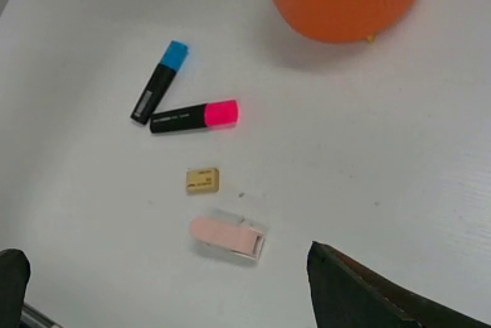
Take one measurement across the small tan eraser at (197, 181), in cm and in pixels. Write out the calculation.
Actual size ≈ 3.4 cm
Edges: (186, 181), (218, 181)
Apparent size = 218 − 186 = 32 px
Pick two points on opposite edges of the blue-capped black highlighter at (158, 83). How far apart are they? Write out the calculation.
Actual size ≈ 10.6 cm
Edges: (136, 122), (181, 43)
Apparent size = √((181 − 136)² + (122 − 43)²) = 91 px
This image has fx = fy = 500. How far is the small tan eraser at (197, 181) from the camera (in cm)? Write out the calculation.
Distance = focal length × actual size / apparent size = 500 × 3.4 / 32 = 53.1 cm
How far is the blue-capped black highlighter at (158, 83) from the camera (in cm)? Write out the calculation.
Distance = focal length × actual size / apparent size = 500 × 10.6 / 91 = 58.2 cm
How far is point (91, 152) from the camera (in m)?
0.61
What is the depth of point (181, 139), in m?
0.55
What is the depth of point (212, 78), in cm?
55.9
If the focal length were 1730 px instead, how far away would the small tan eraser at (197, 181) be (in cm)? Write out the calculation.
Distance = focal length × actual size / apparent size = 1730 × 3.4 / 32 = 183.8 cm
